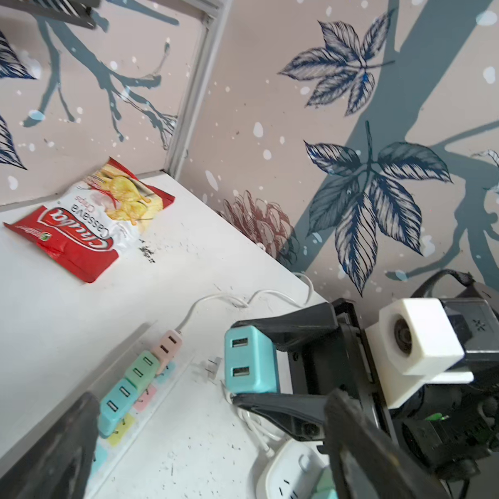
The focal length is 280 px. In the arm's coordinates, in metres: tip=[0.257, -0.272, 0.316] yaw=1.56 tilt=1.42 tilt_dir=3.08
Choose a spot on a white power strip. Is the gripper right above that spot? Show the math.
White power strip: at (288, 480)
Where the gripper would land: below the picture
Gap right in the picture ~ 0.200 m
Gap up in the picture ~ 0.072 m
Picture right, in the arm's axes = (cos(yaw), sin(yaw)) = (cos(1.56), sin(1.56)) = (0.011, 1.000)
Picture up, in the arm's axes = (-sin(yaw), cos(yaw)) = (-1.000, 0.011)
Move = gap right * picture right + gap up * picture up = 0.200 * (0.011, 1.000) + 0.072 * (-1.000, 0.011) = (-0.070, 0.201) m
Target = tip + move = (0.257, -0.272) + (-0.070, 0.201) = (0.187, -0.071) m
Distance to move = sqrt((-0.070)**2 + 0.201**2) = 0.213 m
Lined up (within 0.02 m)? 0.213 >= 0.02, so no
